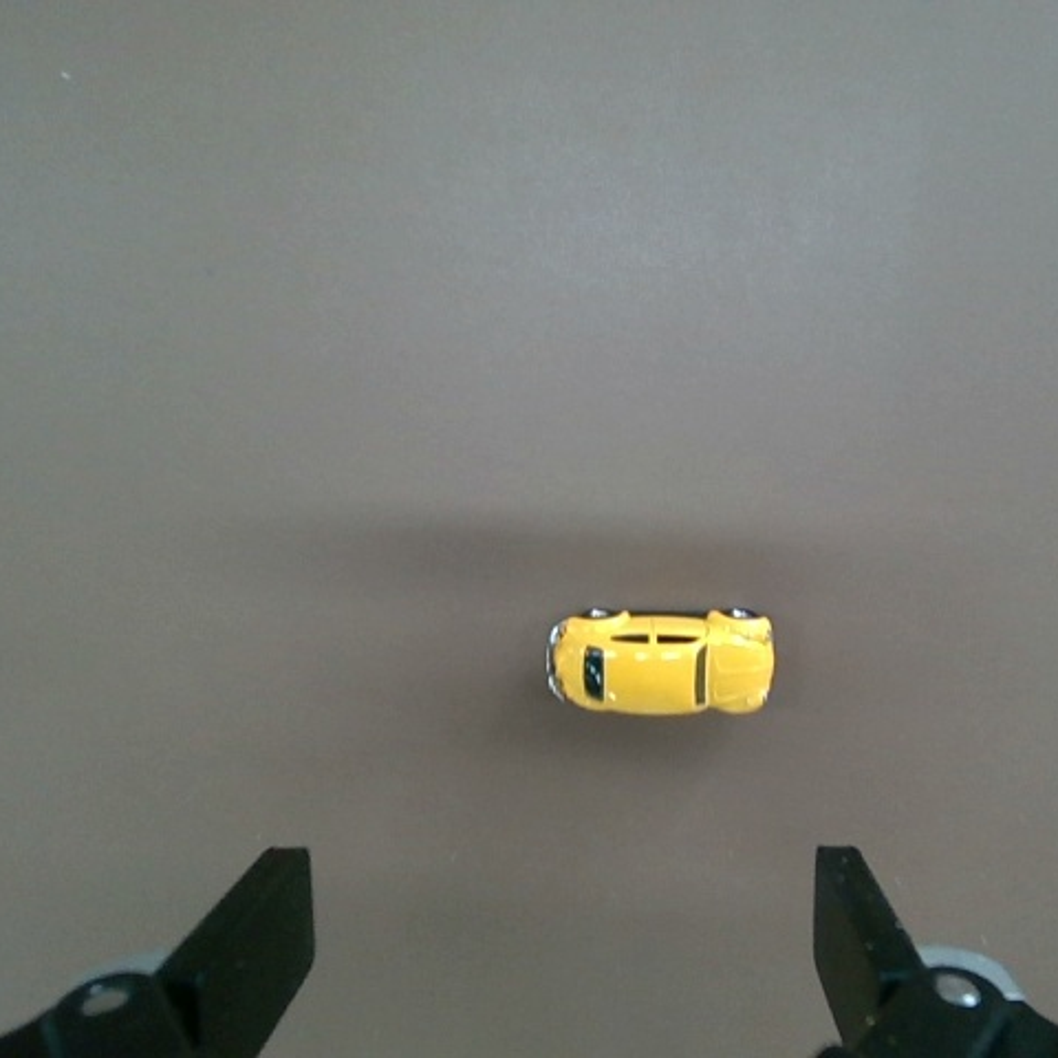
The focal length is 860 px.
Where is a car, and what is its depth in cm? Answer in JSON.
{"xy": [662, 662], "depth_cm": 39.5}
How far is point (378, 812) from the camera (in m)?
0.444
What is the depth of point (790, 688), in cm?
43.2
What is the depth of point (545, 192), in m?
0.384
